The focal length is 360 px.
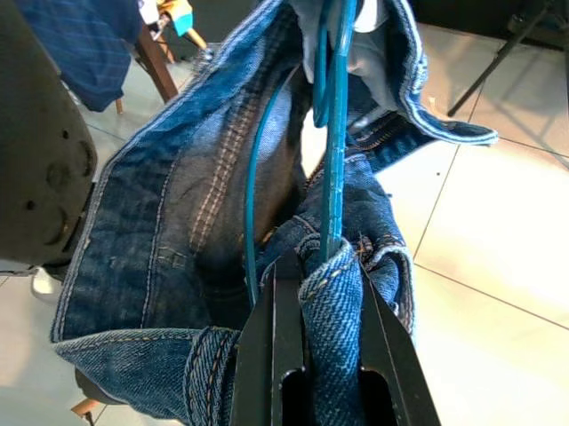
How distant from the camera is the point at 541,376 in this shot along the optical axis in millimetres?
835

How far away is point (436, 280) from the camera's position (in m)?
0.965

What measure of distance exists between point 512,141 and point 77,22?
1.203 metres

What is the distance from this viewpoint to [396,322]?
7.4 cm

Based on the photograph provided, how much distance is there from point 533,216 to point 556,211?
6.0cm

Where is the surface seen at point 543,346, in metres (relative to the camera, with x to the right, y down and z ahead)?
(0.624, 0.333, 0.862)

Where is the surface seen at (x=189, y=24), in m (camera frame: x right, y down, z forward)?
(-0.279, -0.543, 1.052)

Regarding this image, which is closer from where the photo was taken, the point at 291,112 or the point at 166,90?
the point at 291,112

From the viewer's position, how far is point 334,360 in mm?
67

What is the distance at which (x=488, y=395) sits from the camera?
0.832 m

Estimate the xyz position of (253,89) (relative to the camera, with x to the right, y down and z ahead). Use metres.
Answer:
(-0.016, -0.062, 0.185)

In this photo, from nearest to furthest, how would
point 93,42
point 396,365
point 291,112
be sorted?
point 396,365
point 291,112
point 93,42

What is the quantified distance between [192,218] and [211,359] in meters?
0.107

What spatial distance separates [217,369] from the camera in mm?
93

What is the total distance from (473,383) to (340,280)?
97.5 centimetres

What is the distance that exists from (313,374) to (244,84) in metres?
0.150

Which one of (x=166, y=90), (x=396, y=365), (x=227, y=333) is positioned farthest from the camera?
(x=166, y=90)

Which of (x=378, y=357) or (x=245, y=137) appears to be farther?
(x=245, y=137)

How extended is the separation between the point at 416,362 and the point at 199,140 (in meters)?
0.161

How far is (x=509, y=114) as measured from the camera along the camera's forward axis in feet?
3.816

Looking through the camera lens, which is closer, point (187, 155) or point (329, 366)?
point (329, 366)

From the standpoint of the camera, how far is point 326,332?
0.069m

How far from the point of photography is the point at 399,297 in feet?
0.374
